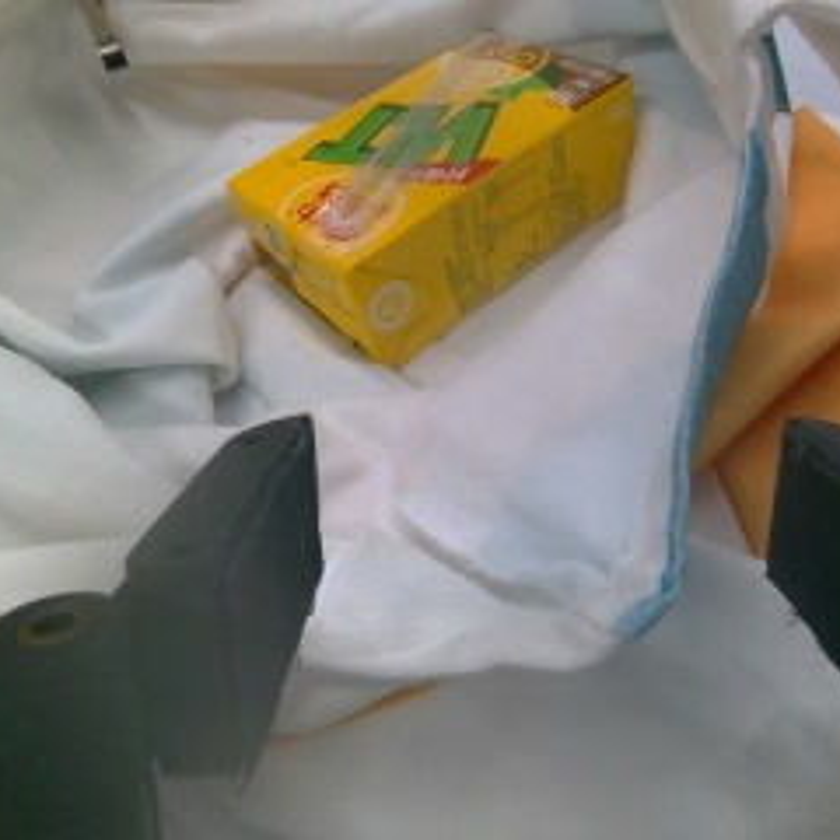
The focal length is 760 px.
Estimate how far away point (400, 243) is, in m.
0.19
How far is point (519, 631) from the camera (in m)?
0.12
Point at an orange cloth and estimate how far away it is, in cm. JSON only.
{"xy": [838, 323], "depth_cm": 16.7}
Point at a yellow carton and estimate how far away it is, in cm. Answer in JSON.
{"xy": [512, 134], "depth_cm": 20.9}
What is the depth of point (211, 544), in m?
0.07
